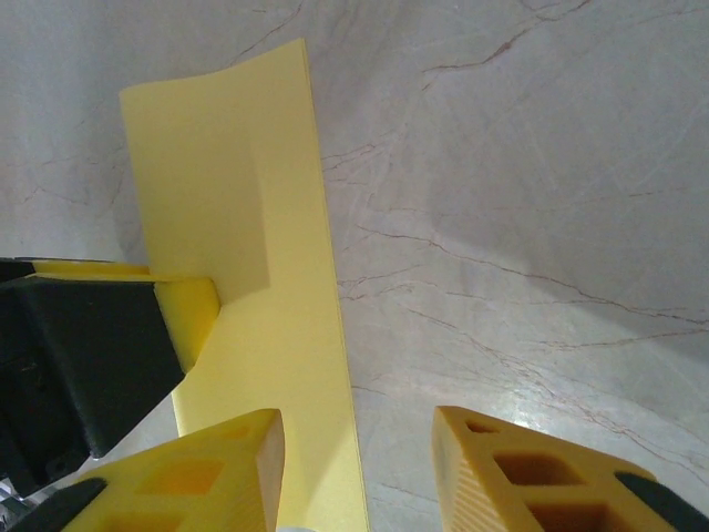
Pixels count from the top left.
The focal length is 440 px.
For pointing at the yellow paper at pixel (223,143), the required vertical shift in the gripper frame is up.
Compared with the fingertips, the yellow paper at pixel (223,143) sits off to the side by 0.053 m left.
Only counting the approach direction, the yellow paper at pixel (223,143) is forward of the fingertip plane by 0.113 m.
